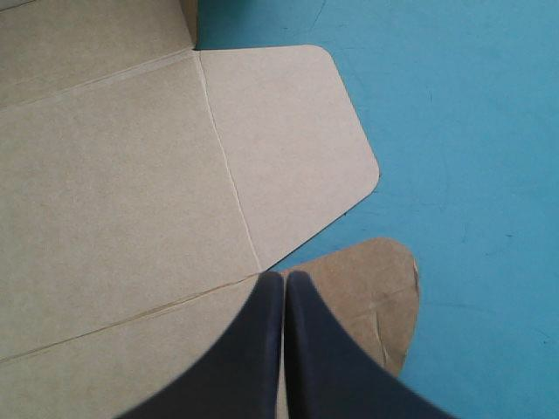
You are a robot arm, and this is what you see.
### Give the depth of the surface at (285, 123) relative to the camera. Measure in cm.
30.9

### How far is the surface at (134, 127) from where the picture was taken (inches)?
12.4

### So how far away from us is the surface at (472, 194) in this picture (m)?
0.283

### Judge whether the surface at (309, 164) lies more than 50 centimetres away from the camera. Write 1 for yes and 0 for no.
0

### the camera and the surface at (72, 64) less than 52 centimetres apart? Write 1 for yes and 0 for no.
1

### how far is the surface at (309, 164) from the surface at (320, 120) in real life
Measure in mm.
35

